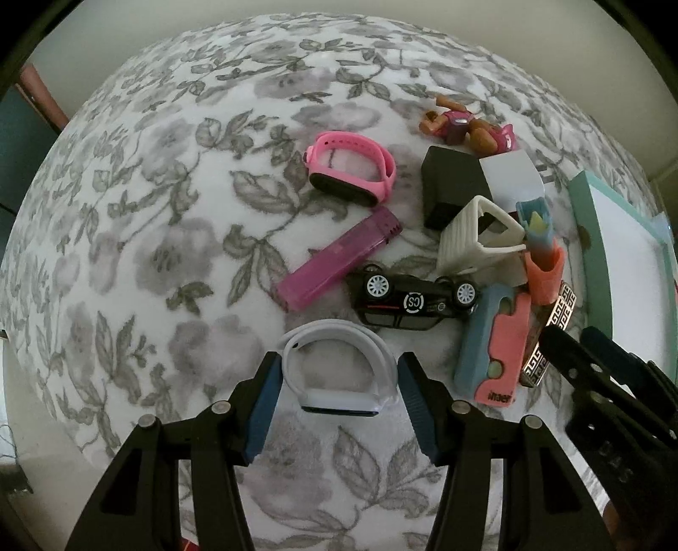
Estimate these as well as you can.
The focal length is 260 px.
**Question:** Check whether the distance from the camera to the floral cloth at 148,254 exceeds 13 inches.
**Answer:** No

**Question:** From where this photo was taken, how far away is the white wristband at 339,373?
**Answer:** Approximately 5.4 inches

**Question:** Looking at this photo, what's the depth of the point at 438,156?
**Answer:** Approximately 5.5 inches

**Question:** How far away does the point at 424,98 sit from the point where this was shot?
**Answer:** Approximately 7.2 inches

